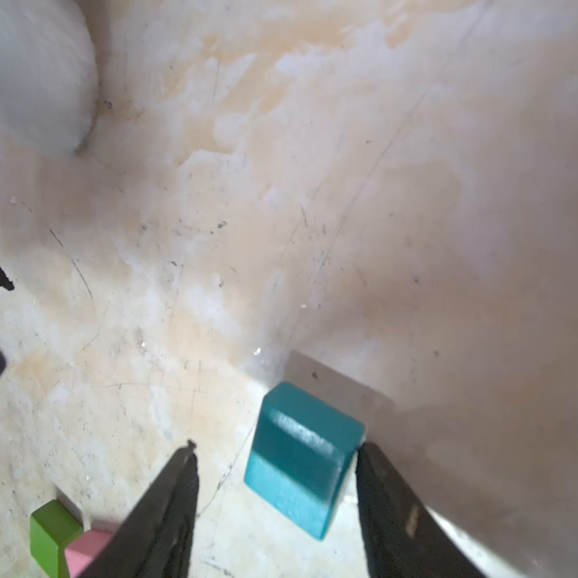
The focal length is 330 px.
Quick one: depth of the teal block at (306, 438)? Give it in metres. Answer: Somewhere near 0.094 metres.
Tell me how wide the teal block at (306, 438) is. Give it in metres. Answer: I'd say 0.029 metres.
